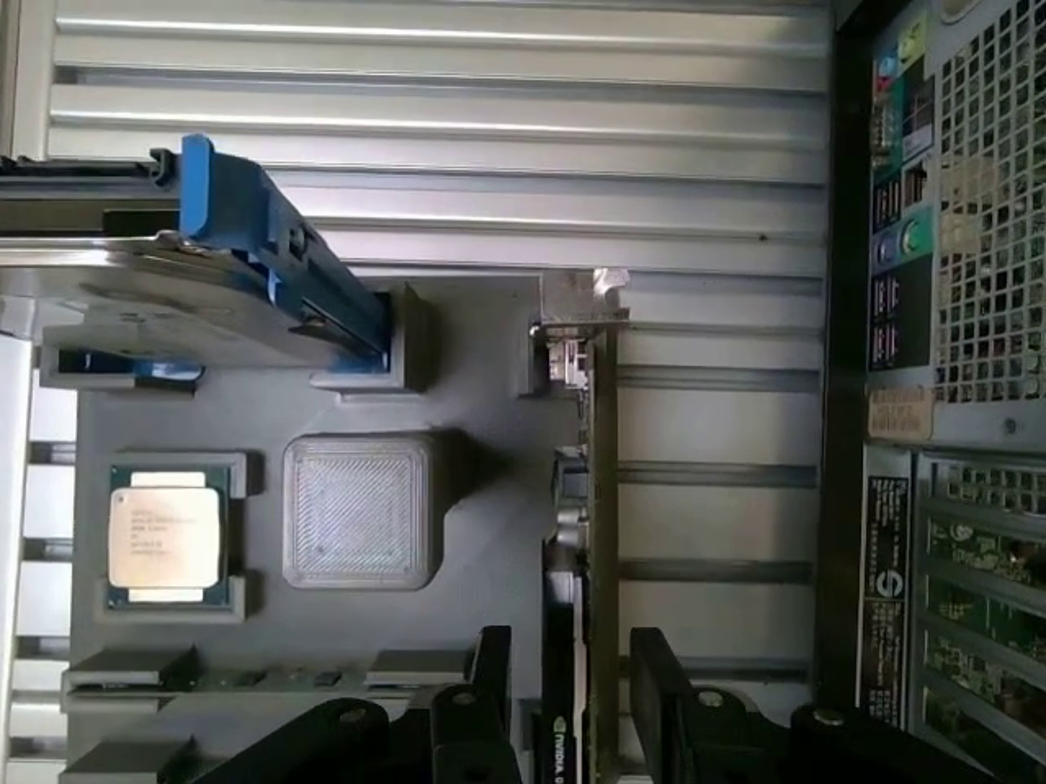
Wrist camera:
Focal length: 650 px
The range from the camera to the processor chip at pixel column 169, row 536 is 23.9 cm.
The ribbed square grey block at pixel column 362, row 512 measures 3.0 cm across.
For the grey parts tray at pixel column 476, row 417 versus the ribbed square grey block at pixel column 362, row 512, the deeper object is the grey parts tray.
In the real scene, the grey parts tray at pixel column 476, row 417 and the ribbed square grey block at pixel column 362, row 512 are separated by 14.4 cm, point to point.
